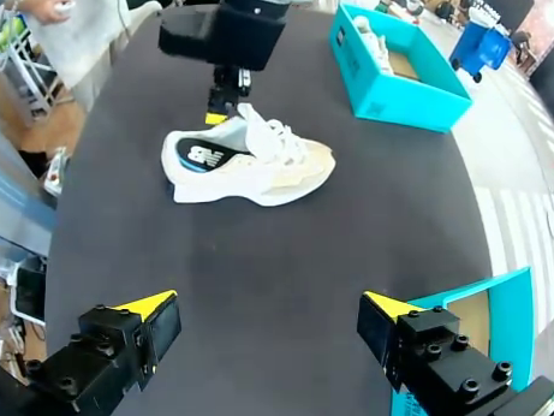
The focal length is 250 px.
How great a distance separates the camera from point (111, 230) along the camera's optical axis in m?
0.38

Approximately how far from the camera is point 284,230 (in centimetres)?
42.2

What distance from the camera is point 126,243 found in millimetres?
377

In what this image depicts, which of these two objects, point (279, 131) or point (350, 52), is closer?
point (279, 131)

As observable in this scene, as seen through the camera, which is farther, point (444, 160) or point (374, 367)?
point (444, 160)

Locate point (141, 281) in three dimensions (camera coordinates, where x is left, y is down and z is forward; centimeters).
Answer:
(22.0, 12.2, 35.8)

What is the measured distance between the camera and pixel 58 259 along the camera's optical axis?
34.1cm

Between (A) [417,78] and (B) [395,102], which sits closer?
(B) [395,102]

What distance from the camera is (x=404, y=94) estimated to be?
45.7 centimetres

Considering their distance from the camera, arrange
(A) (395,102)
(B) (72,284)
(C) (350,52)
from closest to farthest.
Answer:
(B) (72,284) < (A) (395,102) < (C) (350,52)

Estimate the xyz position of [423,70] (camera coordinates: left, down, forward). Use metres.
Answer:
(-0.467, -0.431, 0.615)

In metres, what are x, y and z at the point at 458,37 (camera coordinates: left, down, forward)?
(-3.253, -2.986, 2.833)

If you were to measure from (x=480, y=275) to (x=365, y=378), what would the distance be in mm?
361

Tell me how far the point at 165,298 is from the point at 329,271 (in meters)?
0.34

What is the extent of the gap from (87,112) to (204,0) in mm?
991

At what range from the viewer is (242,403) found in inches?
12.13

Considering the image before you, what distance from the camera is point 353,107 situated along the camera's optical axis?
0.54 meters

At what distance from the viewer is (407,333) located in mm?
67

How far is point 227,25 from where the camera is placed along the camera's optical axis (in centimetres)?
17.6

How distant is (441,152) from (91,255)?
0.82 meters

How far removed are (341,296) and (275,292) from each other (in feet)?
0.36

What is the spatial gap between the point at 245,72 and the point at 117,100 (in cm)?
45.7

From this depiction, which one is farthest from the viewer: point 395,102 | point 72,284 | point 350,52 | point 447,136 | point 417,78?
point 417,78
